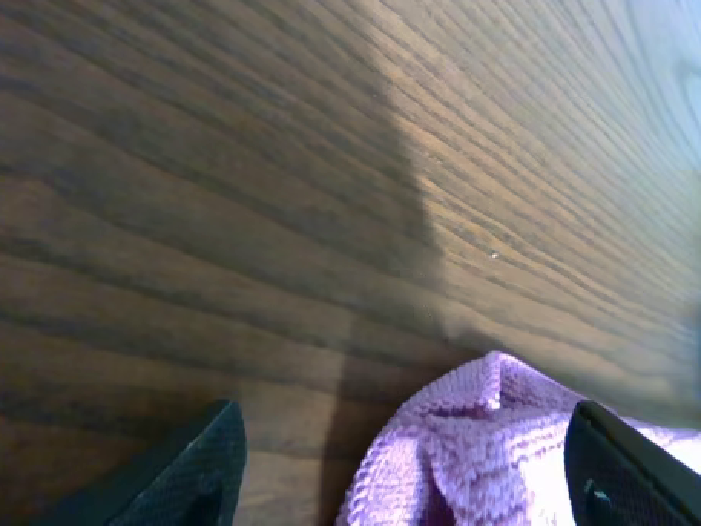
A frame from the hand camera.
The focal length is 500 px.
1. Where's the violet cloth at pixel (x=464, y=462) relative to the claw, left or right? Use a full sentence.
Relative to the gripper, the violet cloth at pixel (x=464, y=462) is on the right.
